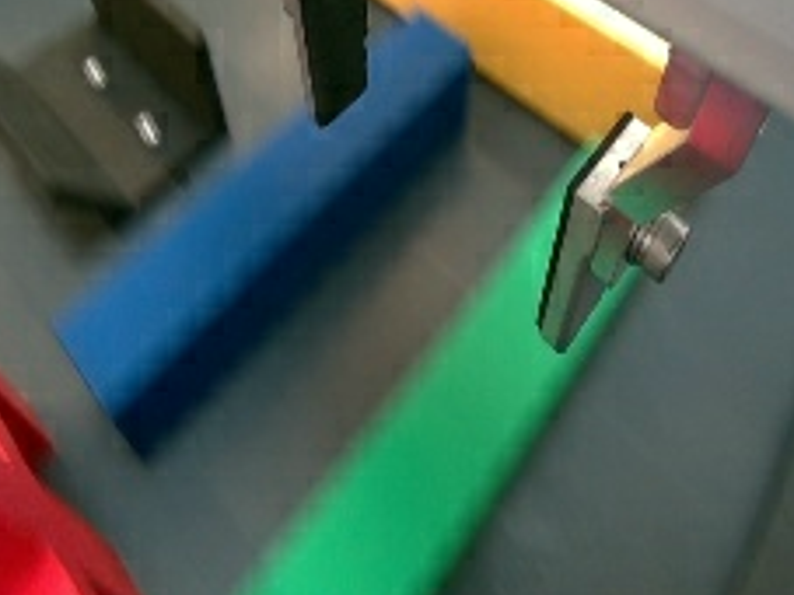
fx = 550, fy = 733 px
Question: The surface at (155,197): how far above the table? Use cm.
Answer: It's 0.0 cm up.

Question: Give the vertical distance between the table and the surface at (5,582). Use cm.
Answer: Its height is 7.5 cm.

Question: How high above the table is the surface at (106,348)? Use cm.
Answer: Its height is 3.6 cm.

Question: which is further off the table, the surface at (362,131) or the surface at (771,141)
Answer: It's the surface at (362,131).

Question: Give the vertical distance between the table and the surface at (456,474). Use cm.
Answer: It's 3.6 cm up.

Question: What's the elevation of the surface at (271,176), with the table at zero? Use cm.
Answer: Its height is 3.6 cm.

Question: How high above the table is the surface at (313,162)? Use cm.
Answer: Its height is 3.6 cm.

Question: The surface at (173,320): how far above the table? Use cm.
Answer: It's 3.6 cm up.

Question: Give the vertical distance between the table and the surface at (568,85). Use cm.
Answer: It's 2.4 cm up.

